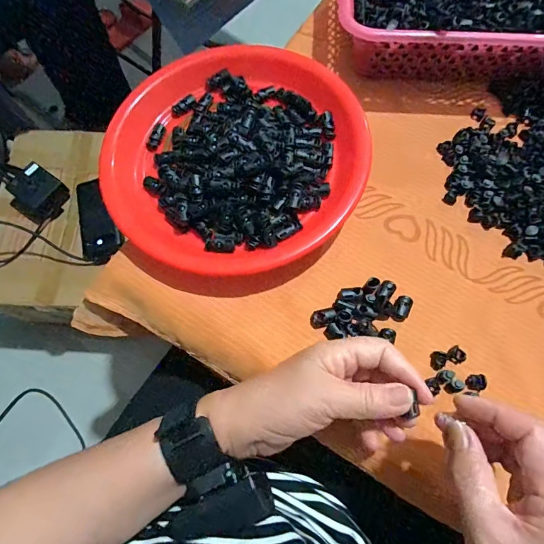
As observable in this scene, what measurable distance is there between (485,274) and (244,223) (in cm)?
23.3

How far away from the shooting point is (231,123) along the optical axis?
1.286 feet

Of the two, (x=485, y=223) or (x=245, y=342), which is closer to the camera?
(x=245, y=342)

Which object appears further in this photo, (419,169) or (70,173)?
(70,173)

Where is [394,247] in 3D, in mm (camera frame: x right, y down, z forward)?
(121, -25, 382)

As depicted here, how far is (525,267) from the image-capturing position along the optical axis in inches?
14.47

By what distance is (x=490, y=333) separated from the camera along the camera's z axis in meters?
0.352

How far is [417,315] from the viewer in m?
0.358

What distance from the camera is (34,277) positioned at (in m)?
0.712

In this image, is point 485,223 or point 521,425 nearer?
point 521,425

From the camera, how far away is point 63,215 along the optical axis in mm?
754

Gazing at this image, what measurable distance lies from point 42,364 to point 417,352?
816 millimetres

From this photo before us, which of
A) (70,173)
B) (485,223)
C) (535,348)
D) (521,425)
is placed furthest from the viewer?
(70,173)

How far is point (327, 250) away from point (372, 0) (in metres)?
0.287

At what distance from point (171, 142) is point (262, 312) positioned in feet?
0.671

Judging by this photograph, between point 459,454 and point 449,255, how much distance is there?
199 mm

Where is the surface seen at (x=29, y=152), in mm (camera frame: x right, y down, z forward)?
(-472, -232, 749)

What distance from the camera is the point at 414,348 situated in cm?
34.6

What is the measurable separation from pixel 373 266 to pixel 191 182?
0.193m

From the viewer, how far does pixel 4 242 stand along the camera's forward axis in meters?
0.719

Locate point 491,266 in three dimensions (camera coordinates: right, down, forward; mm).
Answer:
(210, -5, 369)

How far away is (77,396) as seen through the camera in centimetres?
85.5

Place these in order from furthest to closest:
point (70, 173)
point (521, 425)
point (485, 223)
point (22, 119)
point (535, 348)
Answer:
point (22, 119), point (70, 173), point (485, 223), point (535, 348), point (521, 425)
